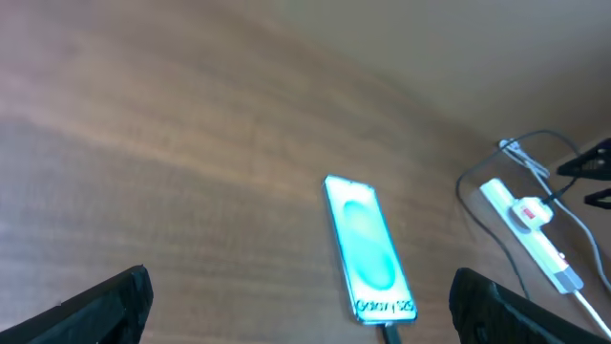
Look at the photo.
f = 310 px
The true length of the phone at 383,302, not its pixel size, is 14.5 centimetres.
The phone at 383,302 lies at roughly 26.1 centimetres from the camera.
